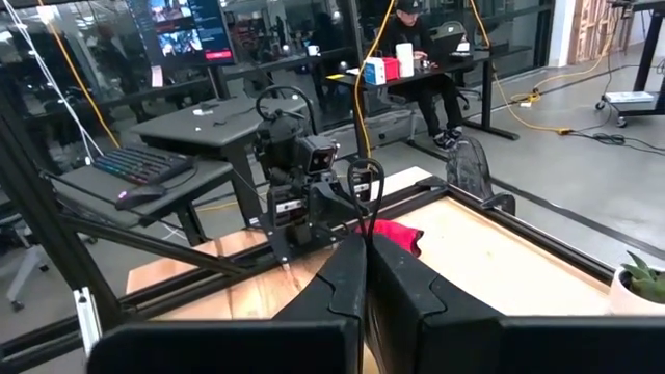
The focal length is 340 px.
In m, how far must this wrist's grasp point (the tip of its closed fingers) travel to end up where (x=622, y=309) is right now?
0.498

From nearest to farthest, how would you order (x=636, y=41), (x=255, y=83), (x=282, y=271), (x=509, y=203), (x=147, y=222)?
1. (x=282, y=271)
2. (x=509, y=203)
3. (x=147, y=222)
4. (x=255, y=83)
5. (x=636, y=41)

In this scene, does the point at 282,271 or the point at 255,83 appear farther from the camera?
the point at 255,83

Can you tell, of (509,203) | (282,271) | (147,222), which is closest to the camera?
(282,271)

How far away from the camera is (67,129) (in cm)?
290.4

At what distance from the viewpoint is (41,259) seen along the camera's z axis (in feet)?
7.558

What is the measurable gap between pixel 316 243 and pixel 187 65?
35.73 inches

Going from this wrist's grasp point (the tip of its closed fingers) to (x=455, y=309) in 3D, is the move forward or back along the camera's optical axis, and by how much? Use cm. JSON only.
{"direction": "back", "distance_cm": 4.9}

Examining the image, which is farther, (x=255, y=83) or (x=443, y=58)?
(x=255, y=83)

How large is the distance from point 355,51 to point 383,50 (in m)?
1.082

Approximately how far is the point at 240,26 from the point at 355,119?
183.1 centimetres

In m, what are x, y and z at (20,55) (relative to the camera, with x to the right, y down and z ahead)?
(-2.534, -1.042, 2.653)

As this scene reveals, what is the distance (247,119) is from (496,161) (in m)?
2.332

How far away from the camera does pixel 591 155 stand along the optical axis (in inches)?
104.18

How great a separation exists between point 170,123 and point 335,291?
1.419m

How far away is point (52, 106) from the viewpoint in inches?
111.01

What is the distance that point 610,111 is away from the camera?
3.311 meters

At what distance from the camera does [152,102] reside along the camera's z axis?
3166mm

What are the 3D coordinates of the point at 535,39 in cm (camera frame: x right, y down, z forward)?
(285.6, -214.0, 486.0)

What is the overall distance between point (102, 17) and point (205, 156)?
2743 mm

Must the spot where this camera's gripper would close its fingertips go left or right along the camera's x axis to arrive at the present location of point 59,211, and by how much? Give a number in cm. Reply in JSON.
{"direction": "left", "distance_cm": 41.7}

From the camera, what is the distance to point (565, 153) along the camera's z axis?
274.9cm

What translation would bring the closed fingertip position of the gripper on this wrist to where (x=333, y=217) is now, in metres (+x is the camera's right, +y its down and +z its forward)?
(-0.019, 0.024, 0.364)

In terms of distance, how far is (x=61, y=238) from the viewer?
492mm

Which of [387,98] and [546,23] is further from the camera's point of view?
[546,23]

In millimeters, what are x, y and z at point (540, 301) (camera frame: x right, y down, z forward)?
(306, 175, 508)

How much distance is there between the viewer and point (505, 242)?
2.083 ft
